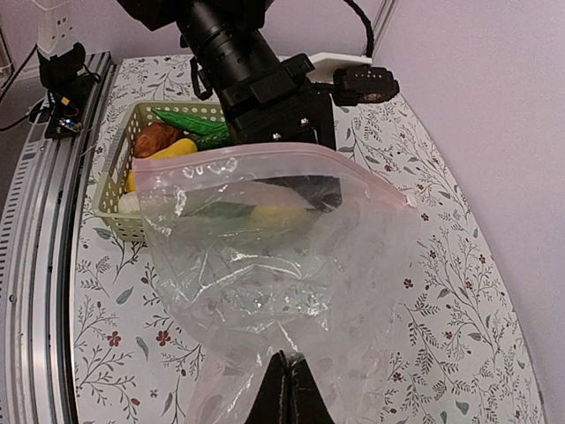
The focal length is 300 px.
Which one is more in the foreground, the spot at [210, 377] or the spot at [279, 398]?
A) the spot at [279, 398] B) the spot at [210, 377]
A
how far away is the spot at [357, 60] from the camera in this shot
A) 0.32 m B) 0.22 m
B
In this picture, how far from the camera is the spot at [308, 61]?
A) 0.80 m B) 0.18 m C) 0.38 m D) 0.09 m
B
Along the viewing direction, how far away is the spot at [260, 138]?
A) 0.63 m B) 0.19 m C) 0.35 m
B
